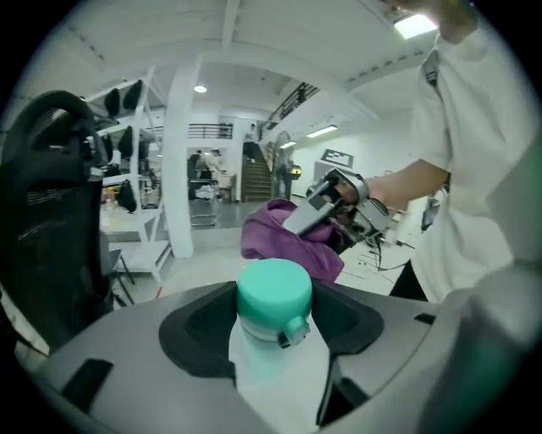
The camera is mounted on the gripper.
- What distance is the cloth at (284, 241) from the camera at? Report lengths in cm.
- It's about 13.0 cm away.
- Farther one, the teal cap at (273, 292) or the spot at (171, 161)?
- Probably the spot at (171, 161).
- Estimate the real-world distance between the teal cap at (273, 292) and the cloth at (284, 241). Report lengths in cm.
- Somewhere around 6.0 cm.
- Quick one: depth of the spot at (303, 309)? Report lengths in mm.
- 73 mm or so.
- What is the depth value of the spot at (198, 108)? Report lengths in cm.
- 493.2 cm, roughly.
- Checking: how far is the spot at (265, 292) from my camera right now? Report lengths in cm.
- It's 7.6 cm away.
